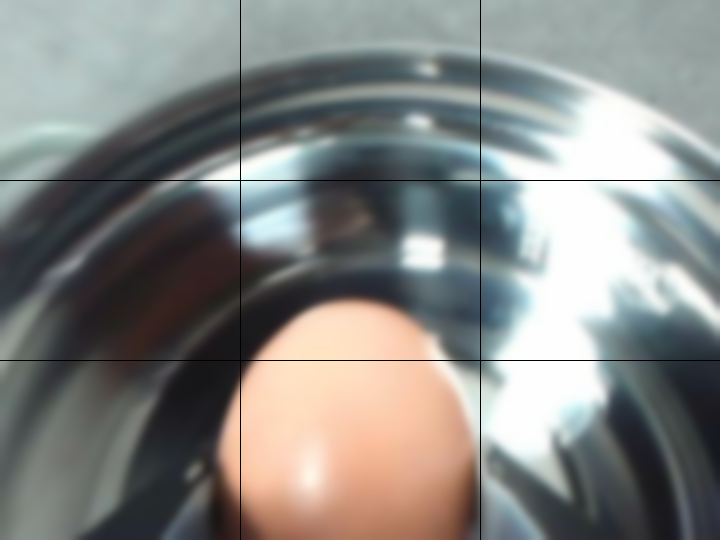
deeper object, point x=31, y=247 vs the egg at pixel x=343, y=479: point x=31, y=247
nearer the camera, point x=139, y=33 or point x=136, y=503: point x=136, y=503
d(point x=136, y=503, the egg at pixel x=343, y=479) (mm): 28
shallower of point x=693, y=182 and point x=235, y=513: point x=235, y=513
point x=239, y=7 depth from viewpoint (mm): 421
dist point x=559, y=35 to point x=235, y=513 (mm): 335
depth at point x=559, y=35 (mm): 387
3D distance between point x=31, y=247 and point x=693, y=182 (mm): 177
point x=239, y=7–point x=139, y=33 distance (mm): 55
